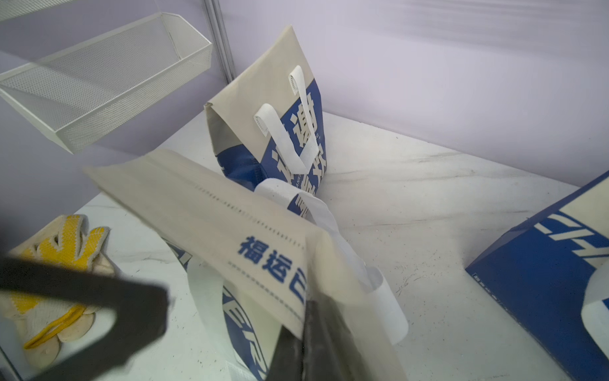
**What is the distance between the camera and point x=251, y=144?
(A) 17.3 centimetres
(B) 25.4 centimetres**
B

**How far is point x=550, y=214 from me, looking through this camera?
(A) 11.6 centimetres
(B) 22.5 centimetres**
B

**Which is at less depth: point x=443, y=239 or point x=523, y=158?
(A) point x=443, y=239
(B) point x=523, y=158**
A

**Please tell me the depth of point x=416, y=168 as seen from the camera.
(A) 95.9 centimetres
(B) 13.4 centimetres
(C) 49.7 centimetres
(D) 25.8 centimetres**
C

